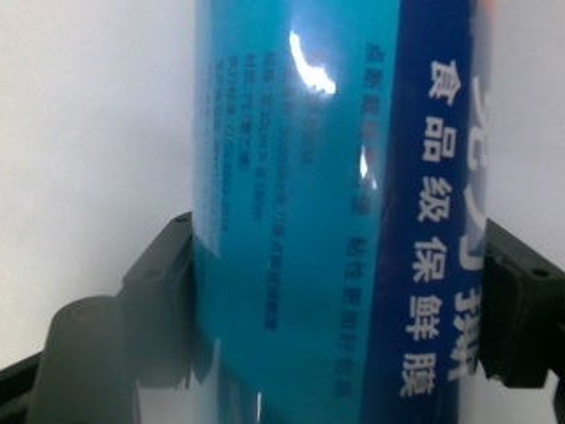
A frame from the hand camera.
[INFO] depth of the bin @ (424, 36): Not found.
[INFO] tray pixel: Not in view.
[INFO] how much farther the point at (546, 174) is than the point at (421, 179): 0.050 meters.
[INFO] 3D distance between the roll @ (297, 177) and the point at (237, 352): 0.032 meters.
